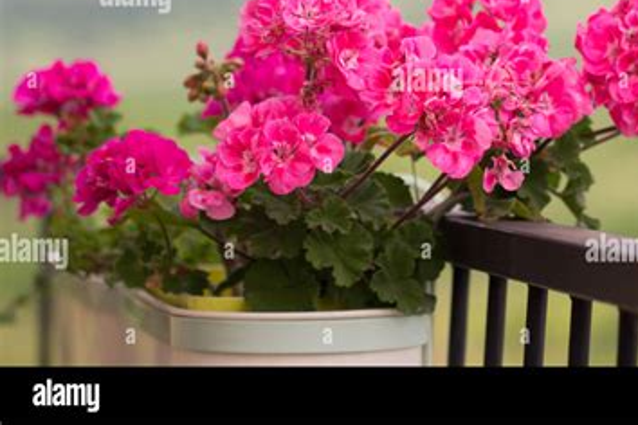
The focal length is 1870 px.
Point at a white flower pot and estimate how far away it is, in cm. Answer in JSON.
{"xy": [224, 332], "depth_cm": 155.7}
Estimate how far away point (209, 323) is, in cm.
156.4
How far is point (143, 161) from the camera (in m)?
1.614
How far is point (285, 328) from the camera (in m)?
1.546
